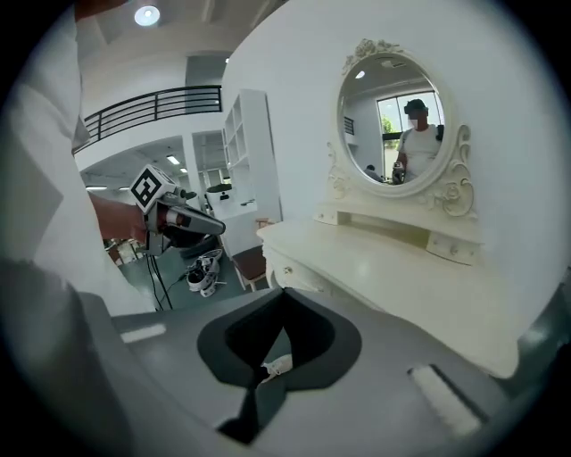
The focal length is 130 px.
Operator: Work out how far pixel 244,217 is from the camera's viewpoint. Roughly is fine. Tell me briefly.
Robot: The distance from the camera to pixel 244,217 is 53 inches.
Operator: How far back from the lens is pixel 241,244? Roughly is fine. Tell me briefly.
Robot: The picture puts pixel 241,244 at a depth of 55 inches.
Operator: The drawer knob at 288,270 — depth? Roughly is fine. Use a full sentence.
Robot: The drawer knob at 288,270 is at a depth of 22 inches.
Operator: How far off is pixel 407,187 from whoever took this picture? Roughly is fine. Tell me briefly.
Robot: Pixel 407,187 lies at roughly 16 inches from the camera.
